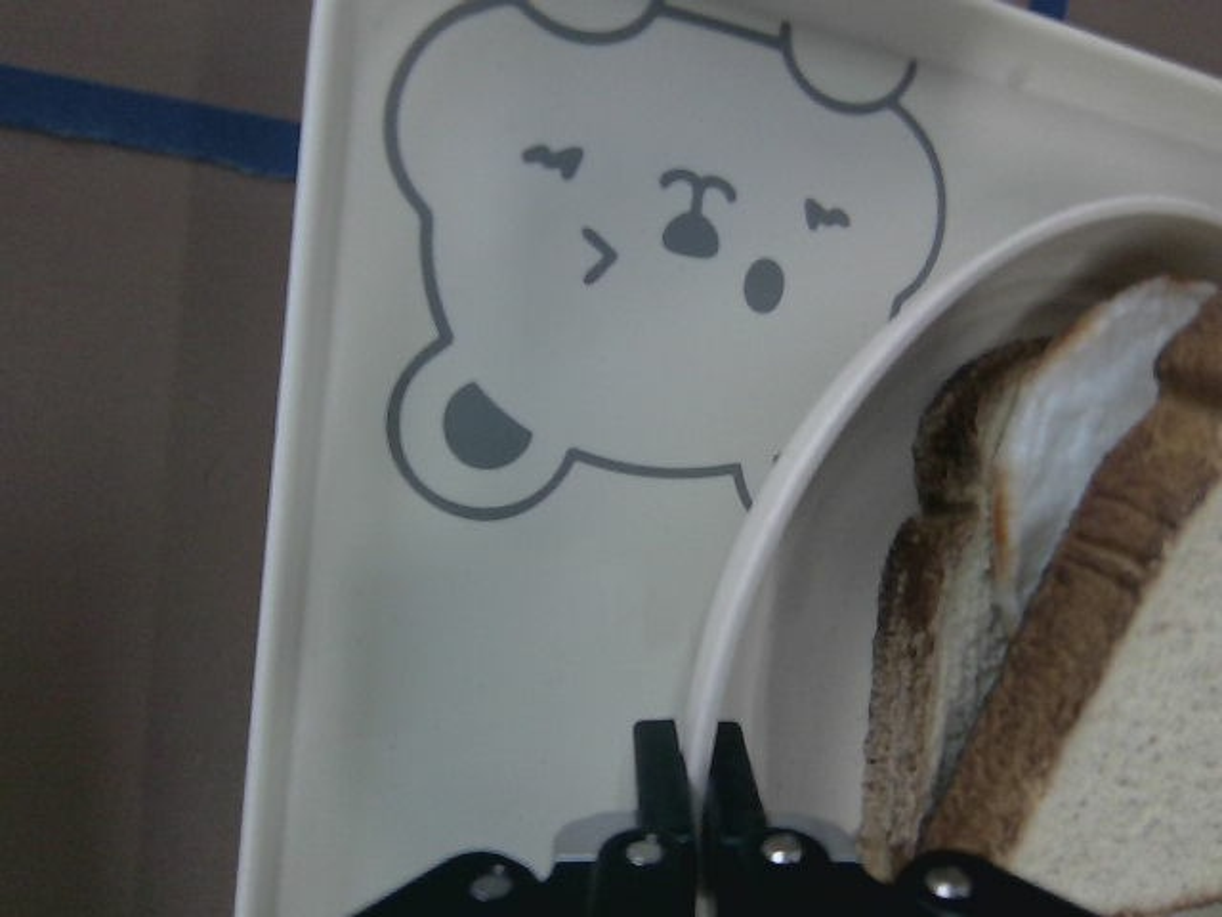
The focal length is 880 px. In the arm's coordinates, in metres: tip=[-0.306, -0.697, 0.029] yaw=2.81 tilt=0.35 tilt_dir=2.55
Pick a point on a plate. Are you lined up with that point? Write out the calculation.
Plate: pixel (783, 663)
Spot straight below the gripper: (623, 701)
Gap right in the image ≈ 0.026 m
Gap up in the image ≈ 0.013 m
Image right, in the arm's axes = (cos(yaw), sin(yaw)) = (cos(2.81), sin(2.81)) = (-0.946, 0.326)
Image up, in the arm's axes = (-sin(yaw), cos(yaw)) = (-0.326, -0.946)
Move = gap right × image right + gap up × image up = 0.026 × (-0.946, 0.326) + 0.013 × (-0.326, -0.946) = (-0.029, -0.004) m
Target = tip + move = (-0.306, -0.697) + (-0.029, -0.004) = (-0.335, -0.701) m
Distance to move = √((-0.029)² + (-0.004)²) = 0.029 m
Lined up (within 0.02 m)? 0.029 ≥ 0.02, so no
